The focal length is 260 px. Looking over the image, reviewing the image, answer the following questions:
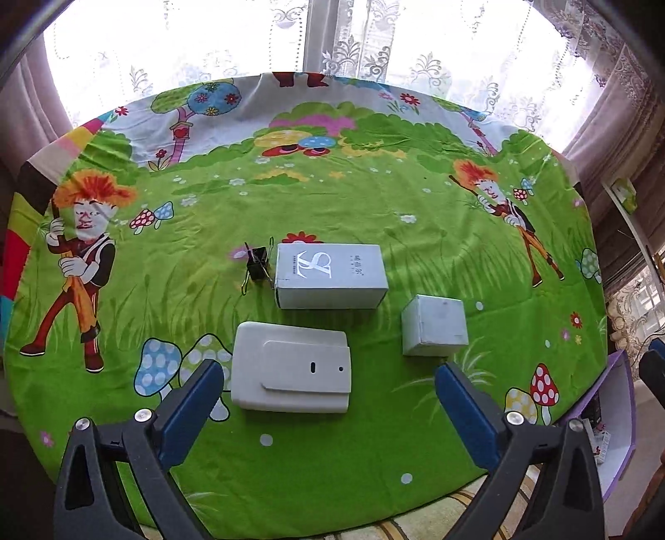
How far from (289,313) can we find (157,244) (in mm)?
165

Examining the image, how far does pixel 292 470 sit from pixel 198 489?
0.255ft

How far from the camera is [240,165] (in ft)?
0.982

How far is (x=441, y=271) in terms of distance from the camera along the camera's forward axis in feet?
0.803

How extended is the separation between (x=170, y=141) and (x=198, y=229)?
21.7cm

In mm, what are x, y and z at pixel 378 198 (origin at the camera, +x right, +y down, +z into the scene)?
(60, -106, 289)

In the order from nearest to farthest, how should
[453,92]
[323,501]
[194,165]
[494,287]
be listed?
1. [323,501]
2. [494,287]
3. [194,165]
4. [453,92]

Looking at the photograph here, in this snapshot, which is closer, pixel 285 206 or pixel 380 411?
pixel 380 411

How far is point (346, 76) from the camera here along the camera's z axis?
403mm

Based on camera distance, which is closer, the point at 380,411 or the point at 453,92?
the point at 380,411

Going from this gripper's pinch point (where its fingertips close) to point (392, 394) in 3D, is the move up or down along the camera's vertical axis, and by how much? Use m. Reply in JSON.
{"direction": "down", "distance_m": 0.049}

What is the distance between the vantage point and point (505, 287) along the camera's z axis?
0.249 meters

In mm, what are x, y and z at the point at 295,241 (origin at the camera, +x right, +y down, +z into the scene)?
(-32, -44, 244)

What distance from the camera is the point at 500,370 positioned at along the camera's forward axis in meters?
0.201

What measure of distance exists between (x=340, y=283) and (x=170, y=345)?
14.9cm

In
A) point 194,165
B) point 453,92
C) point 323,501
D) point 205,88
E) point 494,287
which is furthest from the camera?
point 453,92

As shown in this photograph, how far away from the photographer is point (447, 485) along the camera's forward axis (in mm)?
148

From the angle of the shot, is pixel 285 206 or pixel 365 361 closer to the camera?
pixel 365 361

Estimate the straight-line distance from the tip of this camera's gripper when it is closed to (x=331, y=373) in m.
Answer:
0.048

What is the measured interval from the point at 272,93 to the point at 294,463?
524 mm

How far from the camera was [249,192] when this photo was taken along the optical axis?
0.897 feet

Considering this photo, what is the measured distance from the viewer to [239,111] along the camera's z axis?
35.4 cm

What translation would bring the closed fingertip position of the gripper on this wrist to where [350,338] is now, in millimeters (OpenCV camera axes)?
(18, 7, 73)

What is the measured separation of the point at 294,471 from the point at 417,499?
103 mm

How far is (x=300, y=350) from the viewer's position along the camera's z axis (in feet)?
0.567

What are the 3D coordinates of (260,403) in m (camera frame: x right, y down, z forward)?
(-0.044, 0.076, 0.152)

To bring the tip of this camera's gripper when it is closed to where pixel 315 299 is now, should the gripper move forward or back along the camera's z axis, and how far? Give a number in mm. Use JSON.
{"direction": "forward", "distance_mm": 65}
